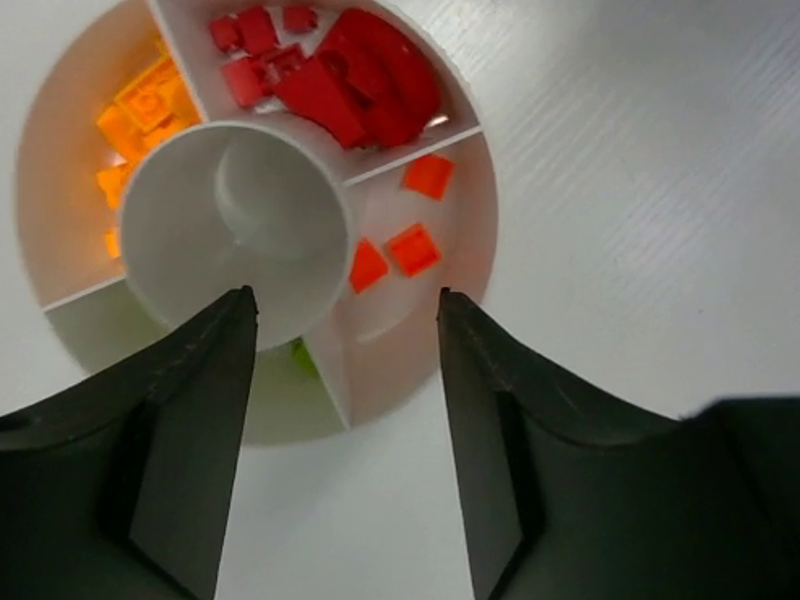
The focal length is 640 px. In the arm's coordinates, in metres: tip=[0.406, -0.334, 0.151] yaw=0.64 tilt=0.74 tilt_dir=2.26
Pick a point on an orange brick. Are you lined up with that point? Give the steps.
Orange brick: at (411, 248)
Going straight down, the gripper lands at: (349, 285)
Gap right in the picture ≈ 0.018 m
Gap up in the picture ≈ -0.005 m (as if seen from straight overhead; perspective puts the point's pixel above the landing spot)
Picture right, in the arm's axes = (cos(yaw), sin(yaw)) = (cos(0.64), sin(0.64)) = (0.802, 0.597)
Picture up, in the arm's axes = (-sin(yaw), cos(yaw)) = (-0.597, 0.802)
Move = gap right * picture right + gap up * picture up = 0.018 * (0.802, 0.597) + (-0.005) * (-0.597, 0.802) = (0.017, 0.007) m
New position = tip + move = (0.406, -0.334) + (0.017, 0.007) = (0.423, -0.327) m
Distance to move = sqrt(0.017^2 + 0.007^2) = 0.018 m
Lined up (within 0.02 m)? 0.018 < 0.02, so yes
